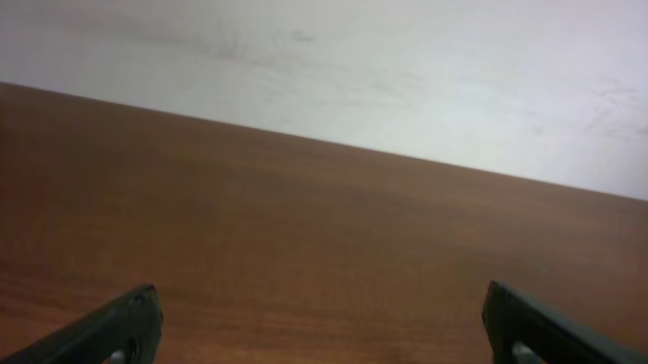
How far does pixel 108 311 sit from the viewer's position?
75 mm

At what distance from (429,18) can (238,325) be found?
0.506 metres

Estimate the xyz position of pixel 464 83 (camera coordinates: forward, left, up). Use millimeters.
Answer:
(569, -240, 169)

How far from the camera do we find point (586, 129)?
1.990 feet

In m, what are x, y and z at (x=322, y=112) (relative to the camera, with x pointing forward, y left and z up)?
(0.598, 0.003, 0.123)

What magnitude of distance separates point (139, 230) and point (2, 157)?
0.222m

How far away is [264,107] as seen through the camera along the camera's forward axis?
59.5cm

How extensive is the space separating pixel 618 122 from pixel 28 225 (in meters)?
0.877

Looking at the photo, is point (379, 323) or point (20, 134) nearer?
point (379, 323)

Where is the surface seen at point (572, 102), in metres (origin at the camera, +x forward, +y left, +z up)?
(0.582, -0.437, 0.140)

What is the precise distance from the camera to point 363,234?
1.343 ft

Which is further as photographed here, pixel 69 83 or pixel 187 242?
pixel 69 83

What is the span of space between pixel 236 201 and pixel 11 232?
8.39 inches

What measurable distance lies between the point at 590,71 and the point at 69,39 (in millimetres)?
866

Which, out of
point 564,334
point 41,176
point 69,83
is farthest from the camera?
point 69,83

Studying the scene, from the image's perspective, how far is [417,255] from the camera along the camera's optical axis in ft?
1.298

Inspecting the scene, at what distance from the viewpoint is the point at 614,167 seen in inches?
25.34

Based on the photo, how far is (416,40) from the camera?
53.6cm

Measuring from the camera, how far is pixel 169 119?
58.2 centimetres

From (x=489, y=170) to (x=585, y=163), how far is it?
0.601 ft

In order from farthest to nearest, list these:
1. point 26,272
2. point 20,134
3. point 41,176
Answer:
1. point 20,134
2. point 41,176
3. point 26,272

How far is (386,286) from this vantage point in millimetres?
344

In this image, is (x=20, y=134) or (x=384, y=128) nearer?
(x=20, y=134)
